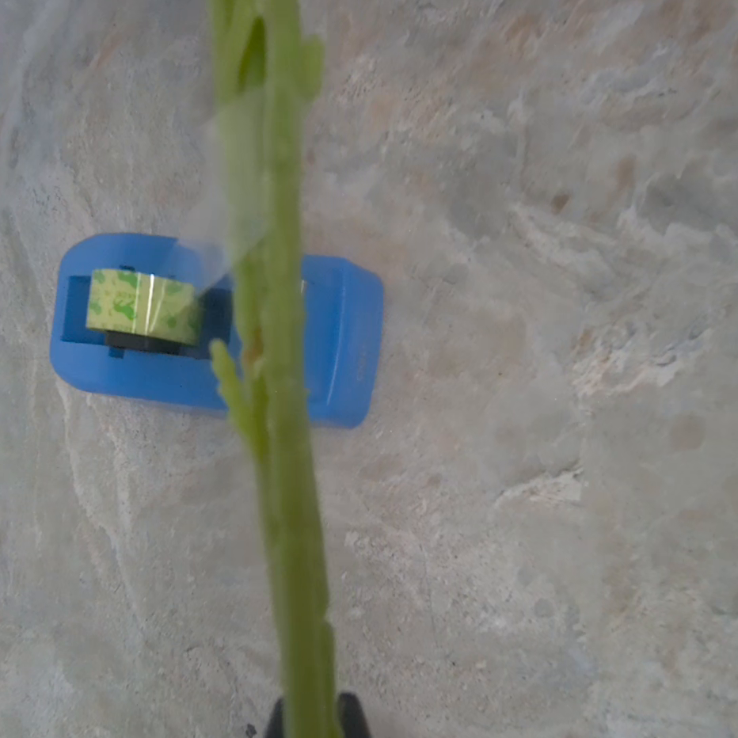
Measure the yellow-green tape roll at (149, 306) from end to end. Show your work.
True span ≈ 3.5 cm
Edge pixels: (88, 296), (200, 314)
Span in the image = √((200 − 88)² + (314 − 296)²) = 113 px
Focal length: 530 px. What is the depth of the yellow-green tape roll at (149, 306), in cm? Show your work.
Distance = focal length × true span ÷ span in the image = 530 × 3.5 ÷ 113 = 16.4 cm
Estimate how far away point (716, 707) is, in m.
0.13
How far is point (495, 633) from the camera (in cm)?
16.0
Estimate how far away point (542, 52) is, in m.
0.16
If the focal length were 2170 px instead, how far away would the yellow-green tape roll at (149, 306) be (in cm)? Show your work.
Distance = focal length × true span ÷ span in the image = 2170 × 3.5 ÷ 113 = 67.2 cm
